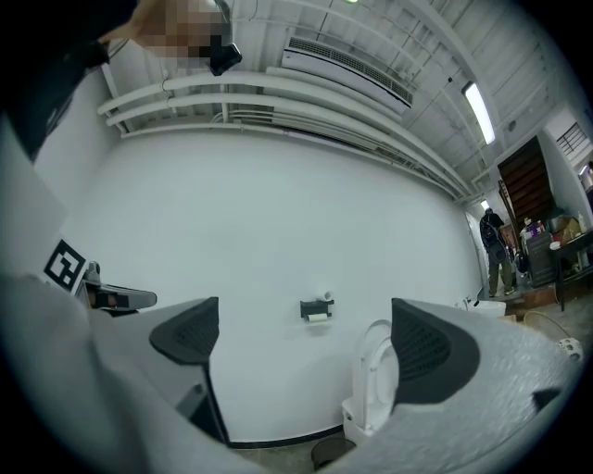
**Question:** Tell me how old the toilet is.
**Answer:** Can't tell from the photo.

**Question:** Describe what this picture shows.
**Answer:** A fisheye view past two dark gripper fingers shows a white-walled room with a toilet with its lid raised, a small wall-mounted holder, exposed ceiling pipes, and a person standing in the background at the right.

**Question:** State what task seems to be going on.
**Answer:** A gripper seems to be working around a toilet, though the exact task isn't clear.

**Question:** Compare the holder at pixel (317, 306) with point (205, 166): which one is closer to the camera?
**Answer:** The holder at pixel (317, 306).

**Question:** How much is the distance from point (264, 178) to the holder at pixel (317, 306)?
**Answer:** I get 94.7 centimetres.

